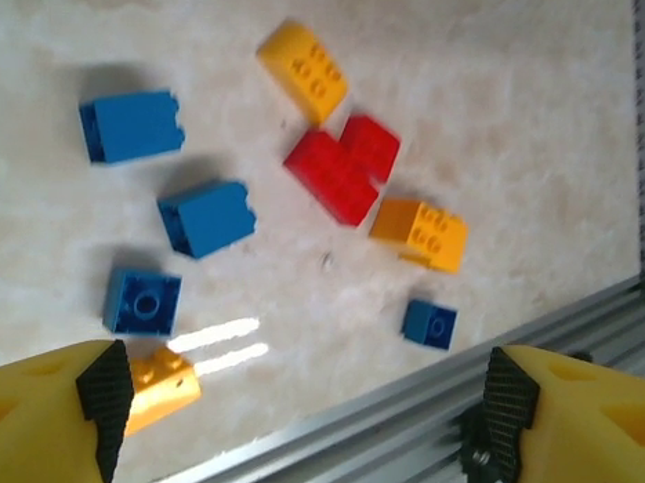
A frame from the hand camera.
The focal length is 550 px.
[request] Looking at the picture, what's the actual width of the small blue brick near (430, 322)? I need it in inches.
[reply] 1.6
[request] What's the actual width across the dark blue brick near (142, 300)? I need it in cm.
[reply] 3.5
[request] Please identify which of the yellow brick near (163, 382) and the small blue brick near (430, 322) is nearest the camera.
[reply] yellow brick
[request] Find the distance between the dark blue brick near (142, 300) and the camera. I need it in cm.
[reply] 28.0
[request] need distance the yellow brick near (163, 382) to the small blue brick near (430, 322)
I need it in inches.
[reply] 8.3
